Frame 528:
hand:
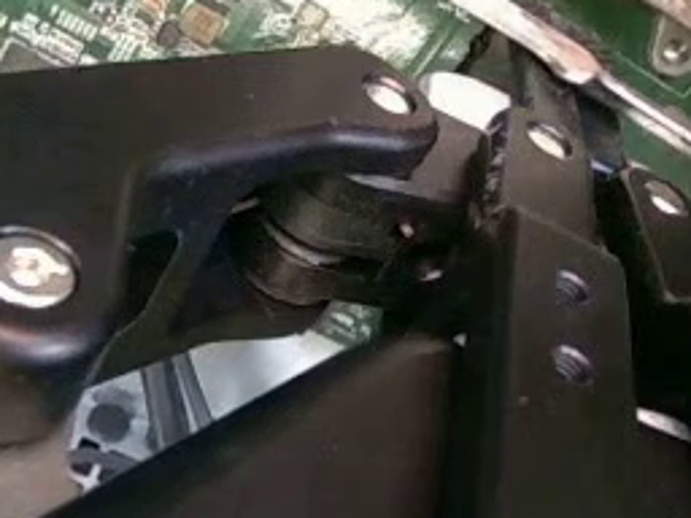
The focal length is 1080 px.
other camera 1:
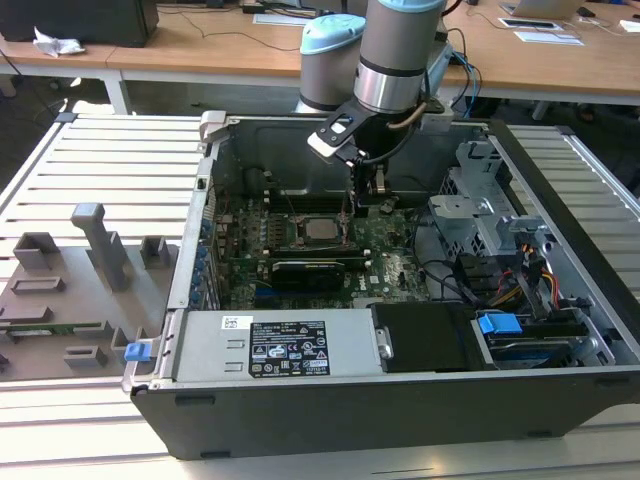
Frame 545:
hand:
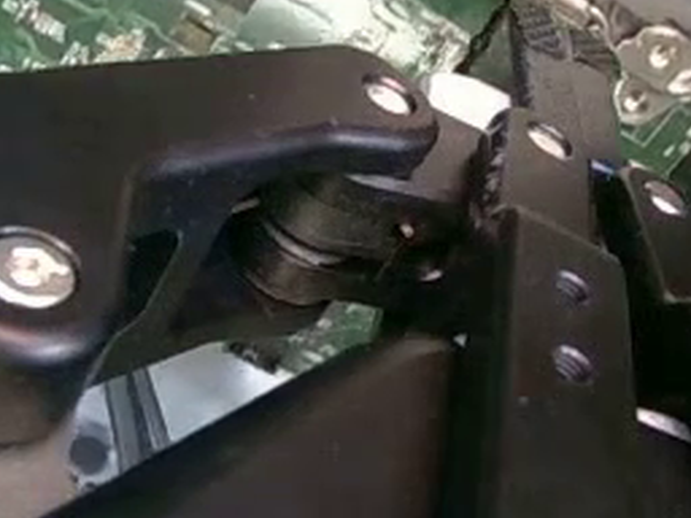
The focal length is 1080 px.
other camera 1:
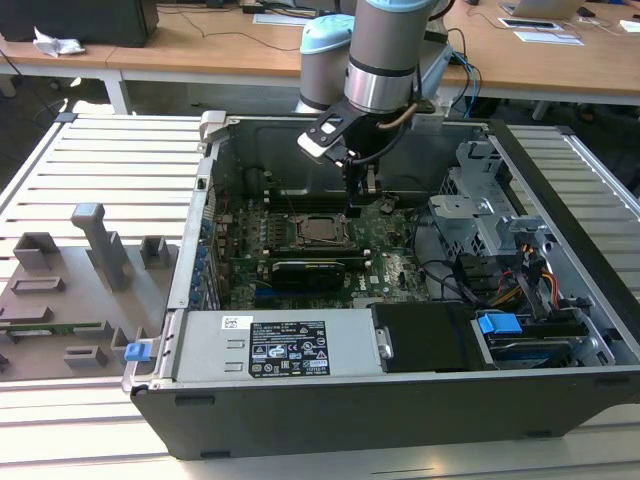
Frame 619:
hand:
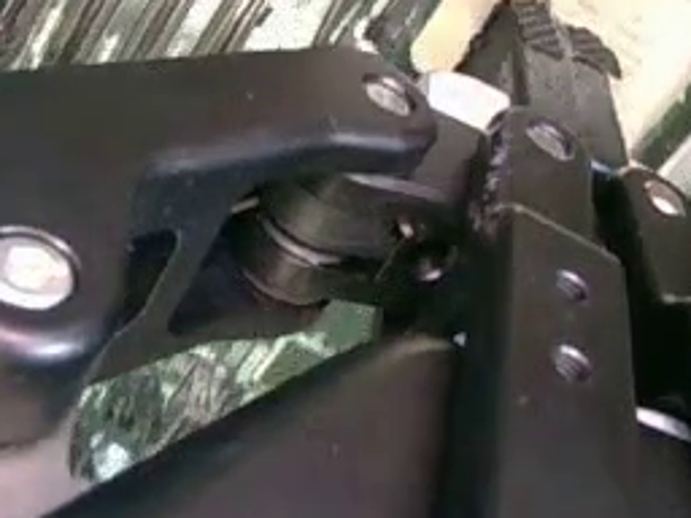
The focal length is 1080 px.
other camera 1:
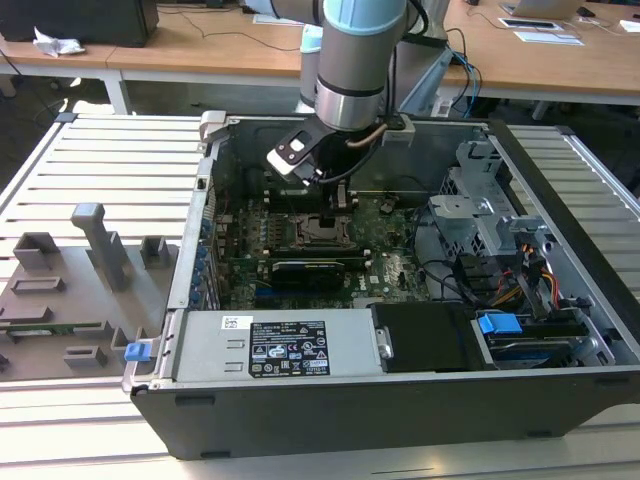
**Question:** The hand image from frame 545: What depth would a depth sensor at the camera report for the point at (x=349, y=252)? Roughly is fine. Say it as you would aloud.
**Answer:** Eleven centimetres

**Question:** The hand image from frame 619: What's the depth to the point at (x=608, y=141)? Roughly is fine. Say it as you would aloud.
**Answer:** Fourteen centimetres

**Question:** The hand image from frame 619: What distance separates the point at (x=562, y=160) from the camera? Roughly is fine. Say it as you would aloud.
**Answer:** Twelve centimetres

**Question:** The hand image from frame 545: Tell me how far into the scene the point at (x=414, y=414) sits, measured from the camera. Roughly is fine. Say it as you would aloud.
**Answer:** Eight centimetres

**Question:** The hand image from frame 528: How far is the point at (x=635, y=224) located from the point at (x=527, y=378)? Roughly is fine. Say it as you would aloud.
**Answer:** Four centimetres

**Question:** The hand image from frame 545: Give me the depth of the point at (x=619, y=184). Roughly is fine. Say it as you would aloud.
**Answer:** Thirteen centimetres

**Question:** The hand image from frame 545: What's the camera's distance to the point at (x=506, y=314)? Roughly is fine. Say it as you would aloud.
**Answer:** Eight centimetres

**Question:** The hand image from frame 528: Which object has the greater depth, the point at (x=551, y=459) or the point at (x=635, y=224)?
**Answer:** The point at (x=635, y=224)

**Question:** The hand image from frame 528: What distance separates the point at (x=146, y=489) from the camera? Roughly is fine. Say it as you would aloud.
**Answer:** Seven centimetres

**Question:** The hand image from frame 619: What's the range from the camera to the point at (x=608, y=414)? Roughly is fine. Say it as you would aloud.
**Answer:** Eight centimetres

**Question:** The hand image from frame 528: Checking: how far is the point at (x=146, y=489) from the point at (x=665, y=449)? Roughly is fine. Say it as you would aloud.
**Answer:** Four centimetres

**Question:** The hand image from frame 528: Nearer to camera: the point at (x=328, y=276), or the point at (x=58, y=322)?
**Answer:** The point at (x=58, y=322)

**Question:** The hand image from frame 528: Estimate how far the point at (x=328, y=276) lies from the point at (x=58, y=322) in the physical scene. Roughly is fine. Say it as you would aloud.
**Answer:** Four centimetres

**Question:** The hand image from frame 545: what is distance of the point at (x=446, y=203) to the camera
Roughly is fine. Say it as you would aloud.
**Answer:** Eleven centimetres

